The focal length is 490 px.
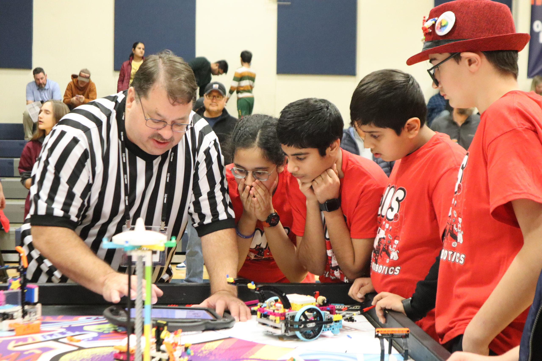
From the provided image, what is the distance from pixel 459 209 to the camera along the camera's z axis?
1.23m

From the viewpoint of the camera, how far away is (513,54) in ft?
4.01

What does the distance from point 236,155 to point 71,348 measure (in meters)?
0.99

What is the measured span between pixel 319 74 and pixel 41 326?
712 cm

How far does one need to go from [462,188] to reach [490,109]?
215 mm

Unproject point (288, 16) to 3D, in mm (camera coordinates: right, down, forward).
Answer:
(275, -2648, 7926)

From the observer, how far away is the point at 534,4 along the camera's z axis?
24.6ft

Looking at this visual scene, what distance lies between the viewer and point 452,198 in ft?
4.49

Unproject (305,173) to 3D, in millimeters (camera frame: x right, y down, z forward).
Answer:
(125, -25, 1768)

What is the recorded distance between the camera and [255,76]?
7.76 m

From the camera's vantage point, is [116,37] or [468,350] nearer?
[468,350]

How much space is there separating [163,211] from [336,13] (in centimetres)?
682

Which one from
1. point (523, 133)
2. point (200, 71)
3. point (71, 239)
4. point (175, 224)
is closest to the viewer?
point (523, 133)

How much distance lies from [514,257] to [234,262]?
102 centimetres

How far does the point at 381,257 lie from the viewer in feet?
5.26

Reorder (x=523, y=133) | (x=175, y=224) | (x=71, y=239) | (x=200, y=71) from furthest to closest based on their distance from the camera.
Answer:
(x=200, y=71), (x=175, y=224), (x=71, y=239), (x=523, y=133)

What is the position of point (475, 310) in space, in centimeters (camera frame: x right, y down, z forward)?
(49, 31, 117)

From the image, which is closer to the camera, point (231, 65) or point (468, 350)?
point (468, 350)

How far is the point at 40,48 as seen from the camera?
8062mm

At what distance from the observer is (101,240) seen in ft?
5.92

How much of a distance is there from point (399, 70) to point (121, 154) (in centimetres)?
106

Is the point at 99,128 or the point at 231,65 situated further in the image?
the point at 231,65

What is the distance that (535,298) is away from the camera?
797mm
